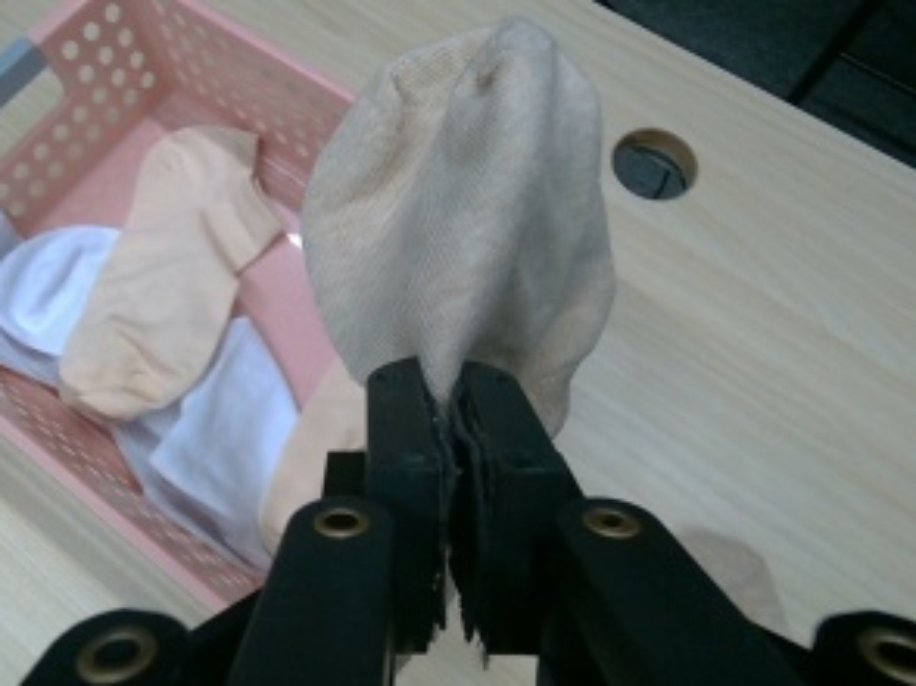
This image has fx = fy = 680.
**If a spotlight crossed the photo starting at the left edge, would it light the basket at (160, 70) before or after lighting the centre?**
Before

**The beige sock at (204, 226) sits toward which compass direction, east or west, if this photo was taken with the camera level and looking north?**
West

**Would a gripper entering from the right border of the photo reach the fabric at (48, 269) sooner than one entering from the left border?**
No

